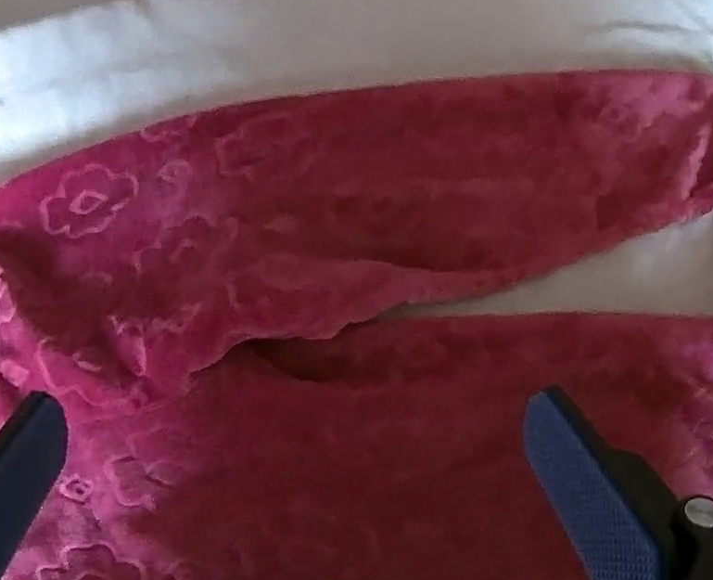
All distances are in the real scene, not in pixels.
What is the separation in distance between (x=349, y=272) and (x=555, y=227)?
17.4cm

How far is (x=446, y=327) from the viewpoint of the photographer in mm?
401

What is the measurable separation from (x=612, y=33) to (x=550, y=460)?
0.57m

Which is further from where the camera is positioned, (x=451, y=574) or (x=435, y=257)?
(x=435, y=257)

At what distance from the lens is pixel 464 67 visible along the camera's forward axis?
0.51 m

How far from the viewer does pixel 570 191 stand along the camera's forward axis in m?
0.45

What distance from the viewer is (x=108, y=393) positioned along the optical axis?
36.2cm

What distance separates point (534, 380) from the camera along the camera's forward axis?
15.41 inches

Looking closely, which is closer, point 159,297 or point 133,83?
point 159,297

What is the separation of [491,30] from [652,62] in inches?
7.11

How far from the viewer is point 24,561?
33.9 centimetres

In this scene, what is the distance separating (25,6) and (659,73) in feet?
3.10

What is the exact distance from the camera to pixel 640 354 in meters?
0.39

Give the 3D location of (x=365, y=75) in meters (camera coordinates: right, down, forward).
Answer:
(0.011, -0.193, 0.496)

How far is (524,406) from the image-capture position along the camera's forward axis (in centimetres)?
38.5

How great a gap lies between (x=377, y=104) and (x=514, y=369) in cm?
24.2

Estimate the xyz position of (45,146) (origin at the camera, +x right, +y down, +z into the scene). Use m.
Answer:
(-0.281, -0.127, 0.457)

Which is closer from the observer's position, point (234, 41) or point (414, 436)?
point (414, 436)

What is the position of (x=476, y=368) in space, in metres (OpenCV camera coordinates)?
(0.083, 0.055, 0.393)

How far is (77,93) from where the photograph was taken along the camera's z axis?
1.562 ft

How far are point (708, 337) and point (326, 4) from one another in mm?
472
